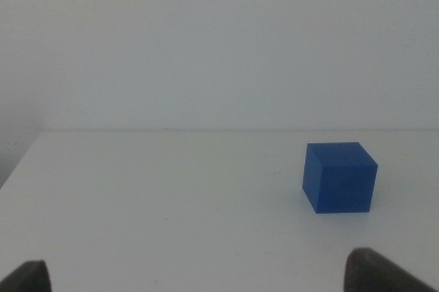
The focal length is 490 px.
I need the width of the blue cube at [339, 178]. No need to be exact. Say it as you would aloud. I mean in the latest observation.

sixty-seven millimetres

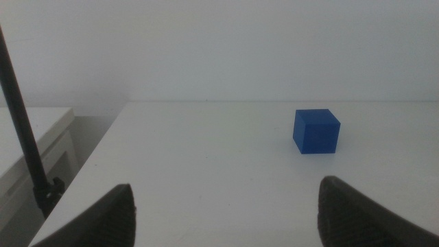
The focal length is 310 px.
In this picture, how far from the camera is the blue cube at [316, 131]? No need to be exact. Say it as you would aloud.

four hundred forty-five millimetres

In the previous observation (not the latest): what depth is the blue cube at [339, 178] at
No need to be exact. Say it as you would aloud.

four hundred forty-six millimetres

